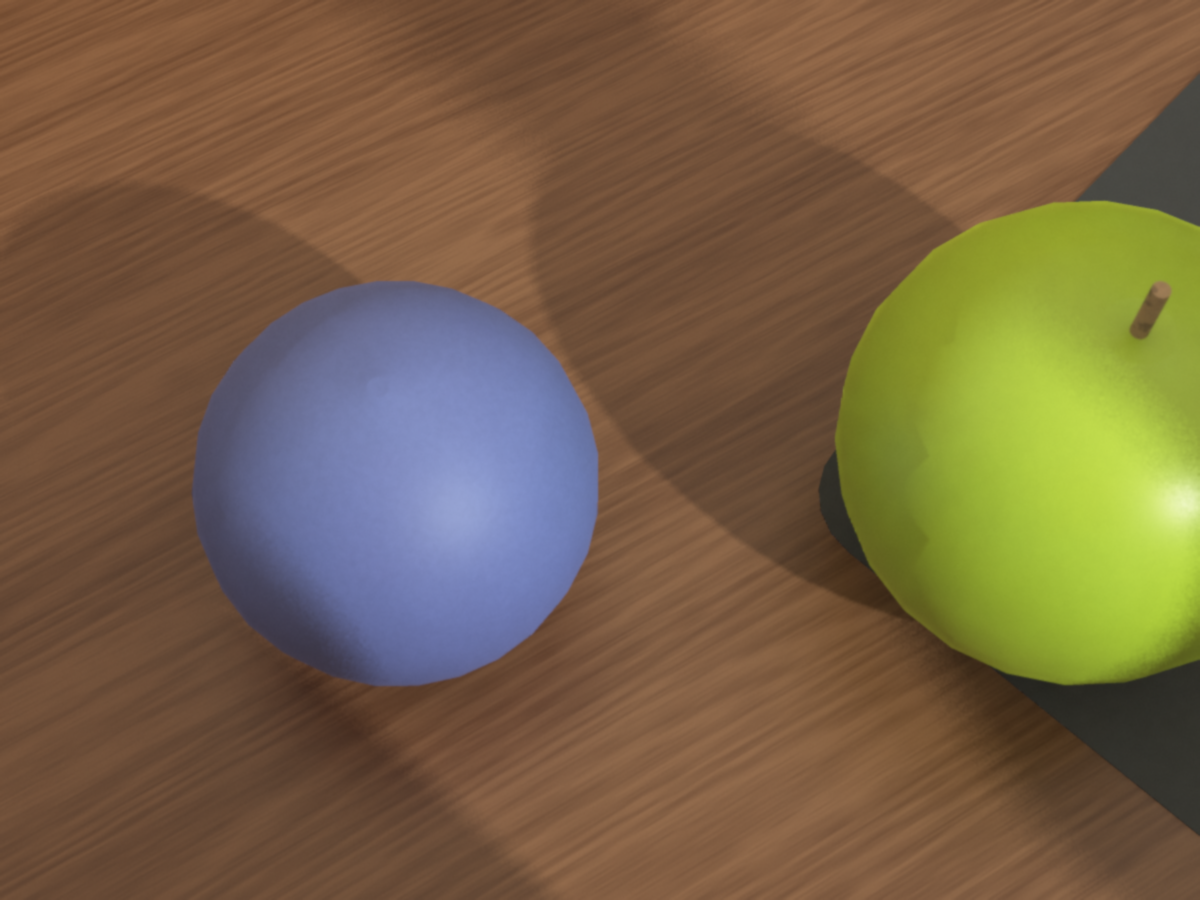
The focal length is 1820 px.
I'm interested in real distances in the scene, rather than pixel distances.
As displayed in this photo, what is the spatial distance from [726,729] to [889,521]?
48 millimetres

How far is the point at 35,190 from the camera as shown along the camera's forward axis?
1.053 feet

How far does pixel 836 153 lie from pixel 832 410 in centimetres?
5.2

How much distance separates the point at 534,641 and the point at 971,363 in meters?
0.085

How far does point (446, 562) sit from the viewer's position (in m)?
0.238

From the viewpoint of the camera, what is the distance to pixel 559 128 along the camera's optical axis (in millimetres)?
328

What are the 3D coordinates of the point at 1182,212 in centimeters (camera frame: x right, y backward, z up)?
(10.3, -32.1, 4.2)

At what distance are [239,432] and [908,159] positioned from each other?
0.141 m

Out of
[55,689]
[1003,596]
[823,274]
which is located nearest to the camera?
[1003,596]

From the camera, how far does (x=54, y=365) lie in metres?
0.305

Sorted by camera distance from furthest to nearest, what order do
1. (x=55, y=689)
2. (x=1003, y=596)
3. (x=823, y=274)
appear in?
(x=823, y=274)
(x=55, y=689)
(x=1003, y=596)

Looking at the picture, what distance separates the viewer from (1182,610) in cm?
23.8

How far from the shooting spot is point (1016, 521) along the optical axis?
23.5 cm

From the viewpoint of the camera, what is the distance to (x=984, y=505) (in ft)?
0.777

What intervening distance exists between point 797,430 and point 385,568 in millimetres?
90

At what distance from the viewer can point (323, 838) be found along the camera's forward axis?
270mm

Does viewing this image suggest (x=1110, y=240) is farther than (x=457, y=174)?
No

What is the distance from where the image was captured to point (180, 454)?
29.8 cm

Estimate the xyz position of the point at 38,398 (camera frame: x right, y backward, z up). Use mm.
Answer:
(-93, -302, 9)

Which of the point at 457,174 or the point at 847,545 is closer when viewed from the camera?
the point at 847,545

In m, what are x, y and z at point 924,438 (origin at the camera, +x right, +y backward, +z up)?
(0.043, -0.242, 0.002)
